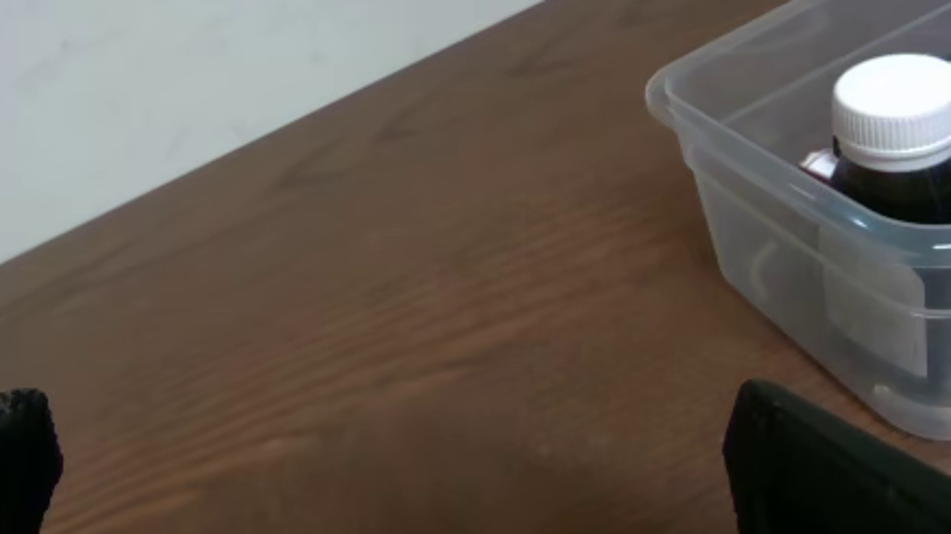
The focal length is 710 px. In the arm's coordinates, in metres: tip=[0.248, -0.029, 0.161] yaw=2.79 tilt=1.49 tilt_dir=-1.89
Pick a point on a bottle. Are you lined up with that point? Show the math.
Bottle: pixel (904, 171)
Going straight down, the gripper lands: below the picture
Offset right in the picture ≈ 0.130 m
Offset up in the picture ≈ 0.106 m
Picture right, in the arm's axes = (cos(yaw), sin(yaw)) = (cos(2.79), sin(2.79)) = (-0.939, 0.344)
Picture up, in the arm's axes = (-sin(yaw), cos(yaw)) = (-0.344, -0.939)
Move = offset right * picture right + offset up * picture up = 0.130 * (-0.939, 0.344) + 0.106 * (-0.344, -0.939) = (-0.159, -0.055) m
New position = tip + move = (0.248, -0.029) + (-0.159, -0.055) = (0.089, -0.084) m
Distance to move = sqrt((-0.159)^2 + (-0.055)^2) = 0.168 m
Lined up (within 0.02 m)? 0.168 >= 0.02, so no
